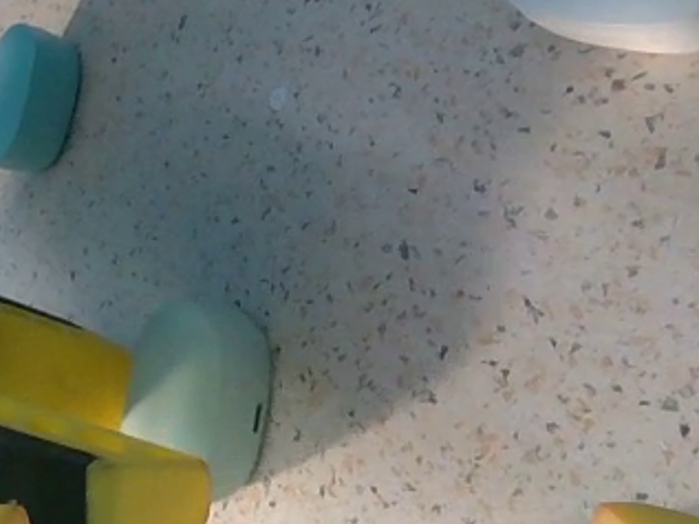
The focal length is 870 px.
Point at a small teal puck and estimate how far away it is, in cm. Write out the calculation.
Location: (29, 95)
Opposite edges: (11, 170), (44, 31)
Size in pixels = √((44 − 11)² + (170 − 31)²) = 143 px
True size ≈ 5.7 cm
Depth = focal length × true size ÷ size in pixels = 870 × 5.7 ÷ 143 = 34.7 cm
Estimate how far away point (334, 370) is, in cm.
23.7
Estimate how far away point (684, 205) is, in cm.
18.1
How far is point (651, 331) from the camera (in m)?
0.18
